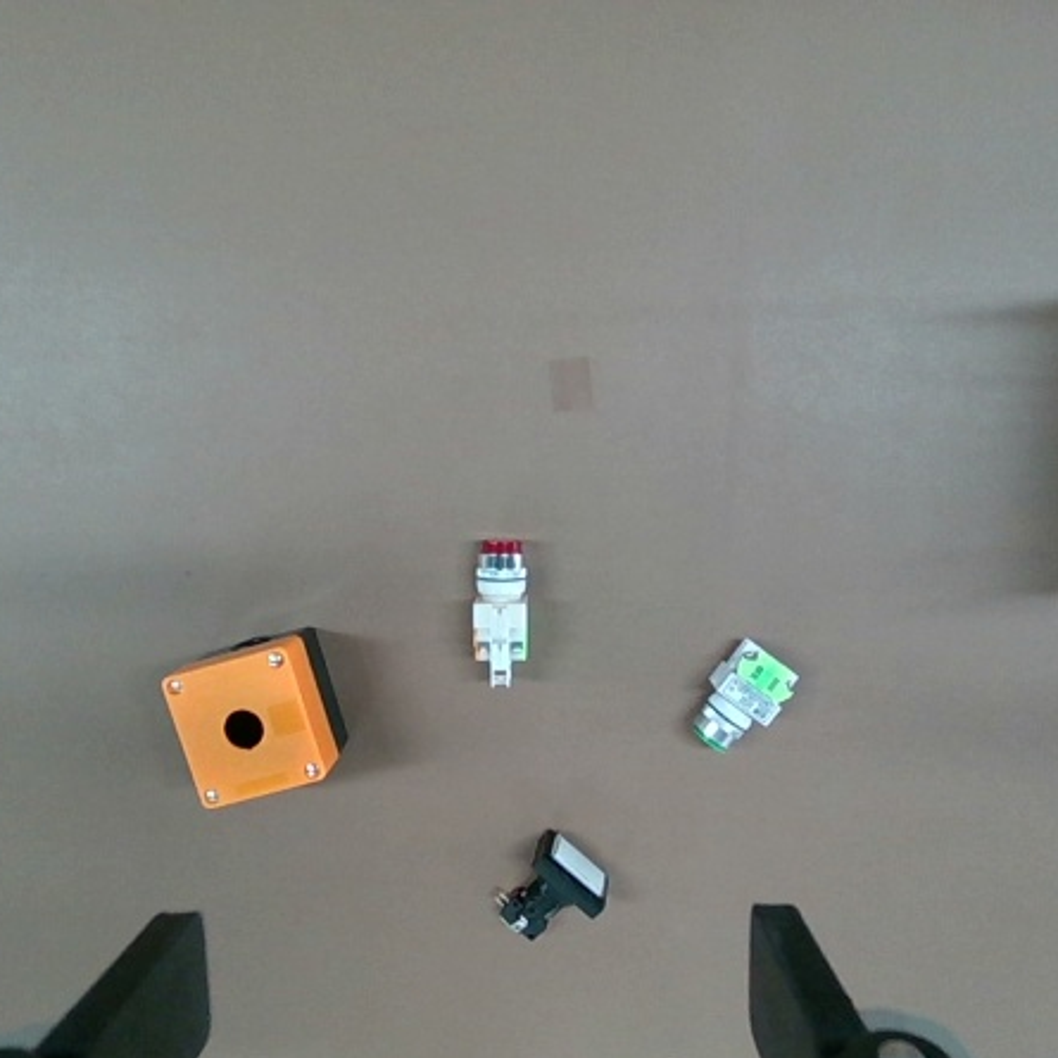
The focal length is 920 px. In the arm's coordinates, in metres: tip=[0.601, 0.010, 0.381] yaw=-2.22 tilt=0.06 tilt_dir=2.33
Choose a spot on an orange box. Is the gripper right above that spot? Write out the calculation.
Orange box: pixel (257, 719)
Going straight down, the gripper lands at: (532, 586)
Offset right in the picture ≈ -0.153 m
Offset up in the picture ≈ -0.065 m
Picture right, in the arm's axes = (cos(yaw), sin(yaw)) = (cos(-2.22), sin(-2.22)) = (-0.605, -0.797)
Picture up, in the arm's axes = (-sin(yaw), cos(yaw)) = (0.797, -0.605)
Move = offset right × picture right + offset up × picture up = -0.153 × (-0.605, -0.797) + (-0.065) × (0.797, -0.605) = (0.041, 0.161) m
Goal = tip + move = (0.601, 0.010) + (0.041, 0.161) = (0.642, 0.171) m
Distance to move = √(0.041² + 0.161²) = 0.166 m
Lined up (within 0.02 m)? 0.166 ≥ 0.02, so no
